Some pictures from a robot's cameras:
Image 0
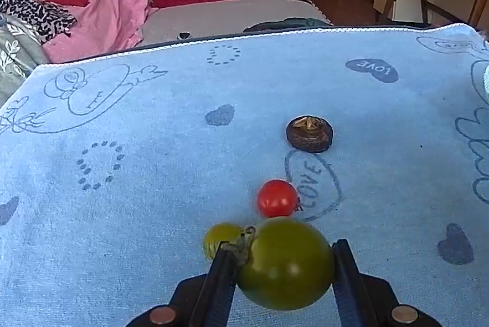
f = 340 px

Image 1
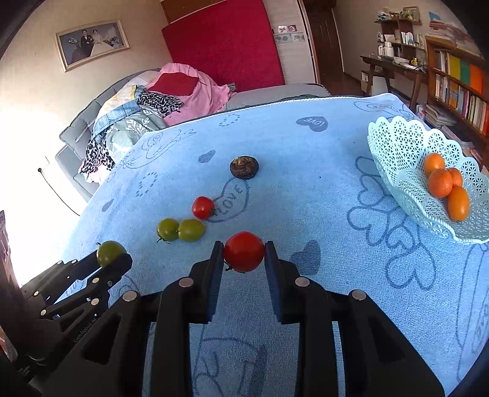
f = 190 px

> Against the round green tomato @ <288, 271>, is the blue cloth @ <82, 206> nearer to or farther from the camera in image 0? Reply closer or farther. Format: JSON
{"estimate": "farther"}
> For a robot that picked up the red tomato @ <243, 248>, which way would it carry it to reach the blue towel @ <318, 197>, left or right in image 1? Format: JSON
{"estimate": "right"}
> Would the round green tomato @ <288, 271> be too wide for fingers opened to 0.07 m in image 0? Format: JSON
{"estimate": false}
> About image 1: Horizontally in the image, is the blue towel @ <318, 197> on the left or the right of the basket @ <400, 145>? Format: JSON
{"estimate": "left"}
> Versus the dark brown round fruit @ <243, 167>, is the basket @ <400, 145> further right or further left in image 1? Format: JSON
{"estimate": "right"}
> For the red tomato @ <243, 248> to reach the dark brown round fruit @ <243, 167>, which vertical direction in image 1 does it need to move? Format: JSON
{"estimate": "up"}
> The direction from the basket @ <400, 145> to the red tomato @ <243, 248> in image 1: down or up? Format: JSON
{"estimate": "down"}
